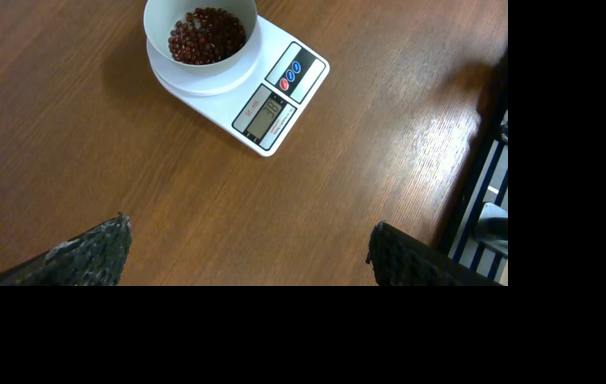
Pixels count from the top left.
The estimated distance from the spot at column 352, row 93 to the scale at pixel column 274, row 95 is 11.0 cm.
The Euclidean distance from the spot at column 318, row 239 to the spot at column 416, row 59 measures 28.3 cm.
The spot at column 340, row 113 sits 34.0 cm from the camera.
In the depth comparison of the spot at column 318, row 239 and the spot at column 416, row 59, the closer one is the spot at column 318, row 239.
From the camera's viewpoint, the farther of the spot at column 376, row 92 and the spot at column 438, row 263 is the spot at column 376, row 92.
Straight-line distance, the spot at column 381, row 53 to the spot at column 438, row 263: 35.9 cm.
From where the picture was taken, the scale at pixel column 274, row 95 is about 32.3 cm away.
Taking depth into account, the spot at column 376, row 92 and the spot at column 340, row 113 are 5.9 cm apart.
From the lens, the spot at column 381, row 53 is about 36.0 cm away.
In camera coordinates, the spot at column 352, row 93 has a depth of 34.6 cm.
